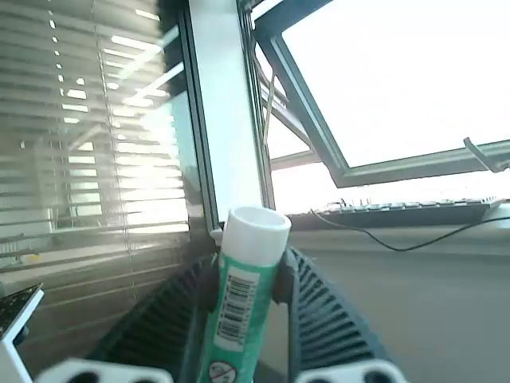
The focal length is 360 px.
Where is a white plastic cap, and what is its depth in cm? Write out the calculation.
Pixel: (256, 235)
Endpoints: (225, 228), (286, 243)
Size in the image = √((286 − 225)² + (243 − 228)²) = 63 px
Physical size ≈ 2.1 cm
Depth = focal length × physical size / size in the image = 360 × 2.1 / 63 = 12.0 cm
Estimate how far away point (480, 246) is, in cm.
38.1
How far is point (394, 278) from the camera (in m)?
0.474
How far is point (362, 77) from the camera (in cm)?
80.4
